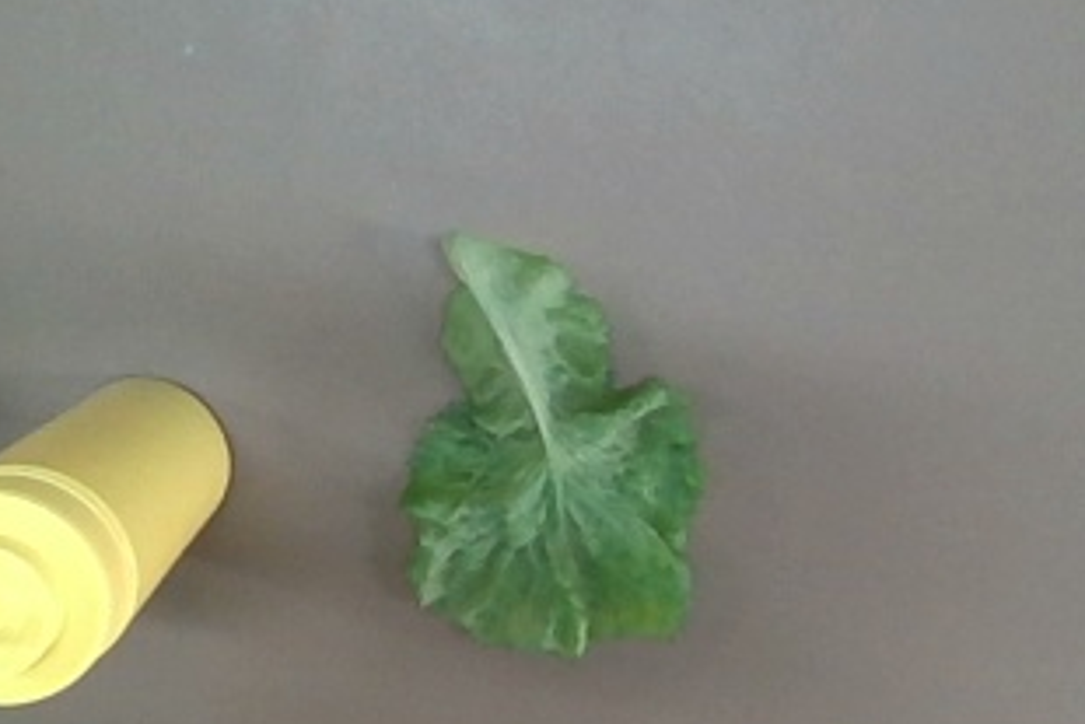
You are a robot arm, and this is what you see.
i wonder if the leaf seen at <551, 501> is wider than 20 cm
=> no
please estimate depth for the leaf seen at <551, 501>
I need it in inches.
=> 20.3
